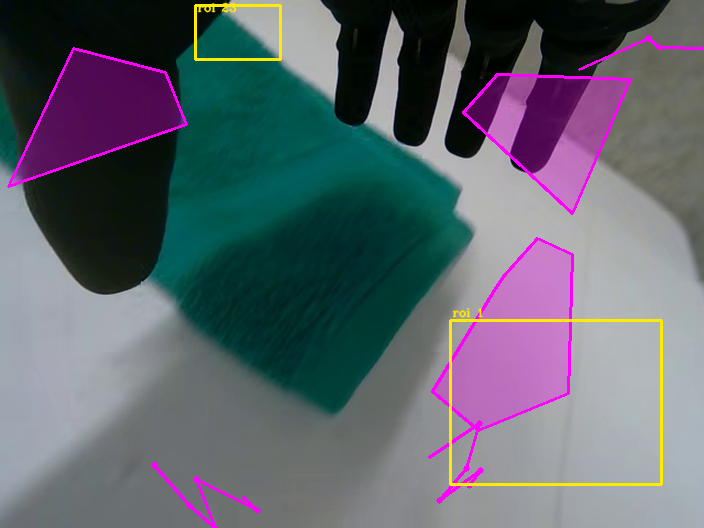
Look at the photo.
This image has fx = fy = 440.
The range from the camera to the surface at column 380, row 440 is 6.2 inches.
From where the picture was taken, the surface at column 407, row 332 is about 7.8 inches away.
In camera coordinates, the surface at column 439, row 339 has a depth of 8.1 inches.
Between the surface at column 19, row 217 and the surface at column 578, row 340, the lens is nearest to the surface at column 19, row 217.
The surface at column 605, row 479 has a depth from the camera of 7.5 inches.
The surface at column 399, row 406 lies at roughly 6.7 inches from the camera.
